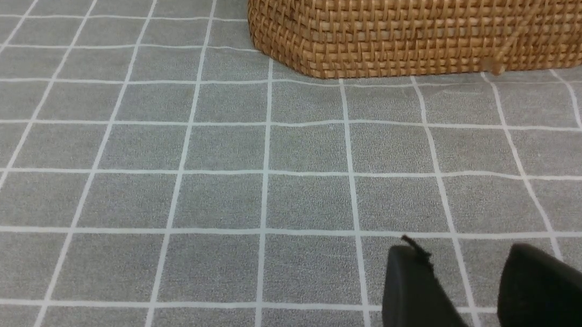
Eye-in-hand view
viewer distance to the spot at (490, 69): 12.9 inches
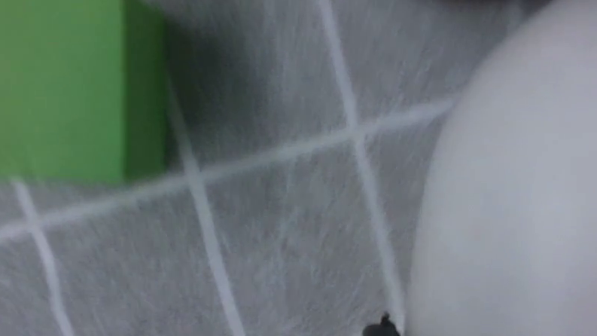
viewer distance to the spot at (75, 322): 7.4 inches
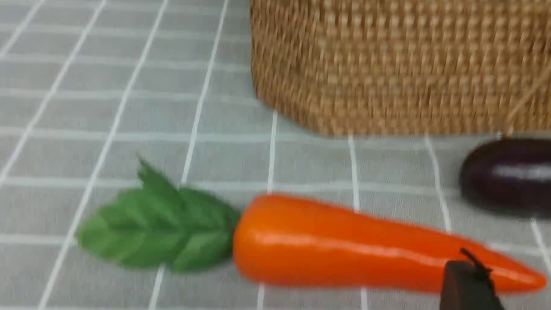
viewer distance to the spot at (55, 246): 11.4 inches
